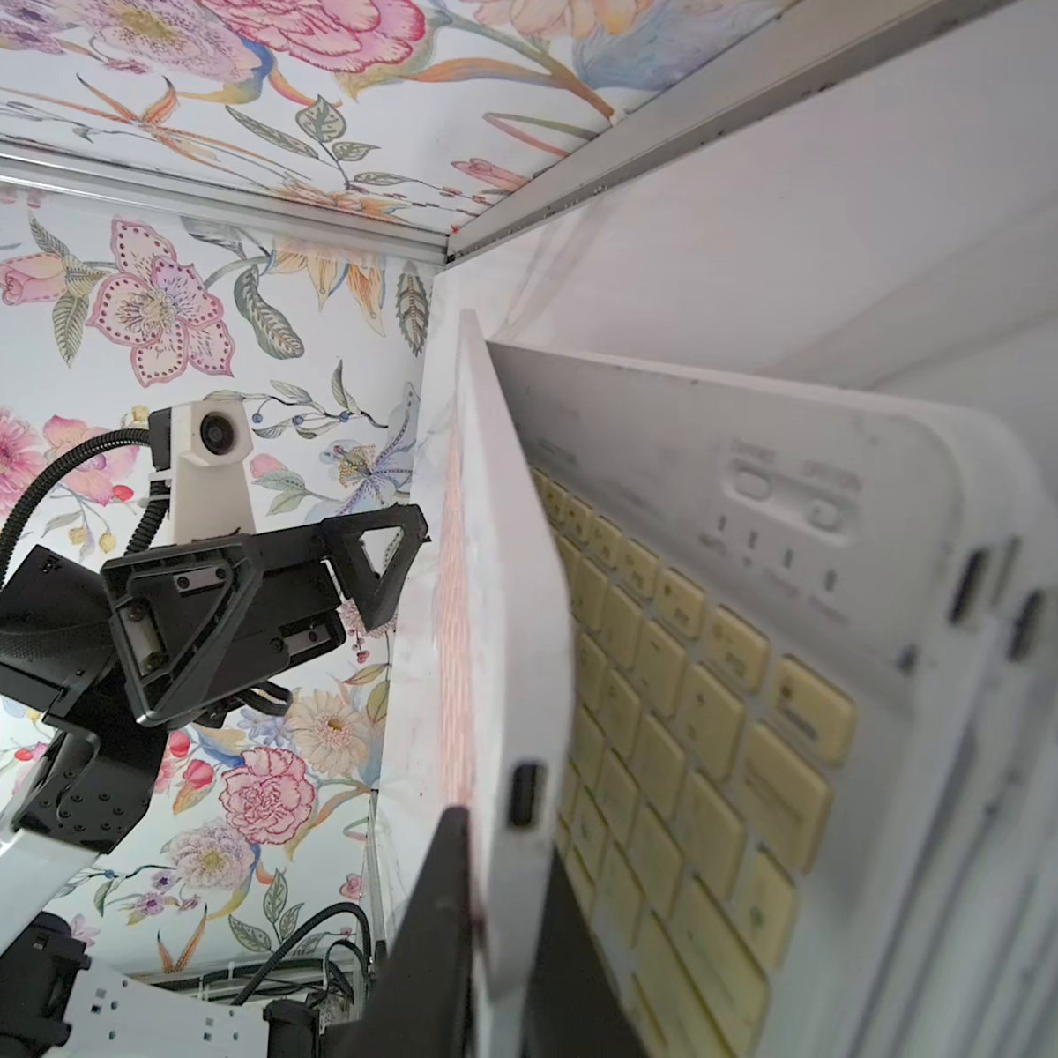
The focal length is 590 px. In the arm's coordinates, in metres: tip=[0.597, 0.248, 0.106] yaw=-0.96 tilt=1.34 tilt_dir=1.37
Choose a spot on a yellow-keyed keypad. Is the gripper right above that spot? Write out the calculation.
Yellow-keyed keypad: at (696, 724)
Spot straight below the gripper: (699, 834)
Gap right in the image ≈ 0.004 m
Gap up in the image ≈ 0.018 m
Image right, in the arm's axes = (cos(yaw), sin(yaw)) = (cos(-0.96), sin(-0.96)) = (0.574, -0.819)
Image up, in the arm's axes = (-sin(yaw), cos(yaw)) = (0.819, 0.574)
Move = gap right × image right + gap up × image up = 0.004 × (0.574, -0.819) + 0.018 × (0.819, 0.574) = (0.017, 0.007) m
Target = tip + move = (0.597, 0.248) + (0.017, 0.007) = (0.614, 0.255) m
Distance to move = √(0.017² + 0.007²) = 0.018 m
Lined up (within 0.02 m)? 0.018 < 0.02, so yes
